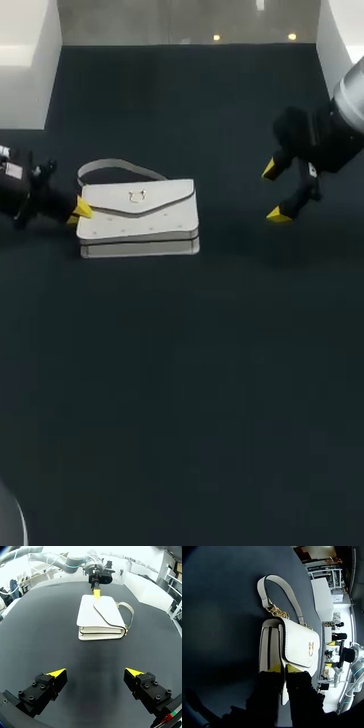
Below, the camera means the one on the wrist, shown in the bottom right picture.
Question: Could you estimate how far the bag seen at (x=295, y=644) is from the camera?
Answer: I'd estimate 12.3 centimetres.

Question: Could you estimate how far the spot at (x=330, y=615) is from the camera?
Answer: I'd estimate 53.3 centimetres.

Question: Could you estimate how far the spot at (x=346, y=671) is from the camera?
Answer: I'd estimate 264.9 centimetres.

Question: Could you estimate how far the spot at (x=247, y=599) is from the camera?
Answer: I'd estimate 10.7 centimetres.

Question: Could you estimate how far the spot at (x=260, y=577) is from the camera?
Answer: I'd estimate 12.1 centimetres.

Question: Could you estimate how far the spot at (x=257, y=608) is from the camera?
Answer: I'd estimate 12.2 centimetres.

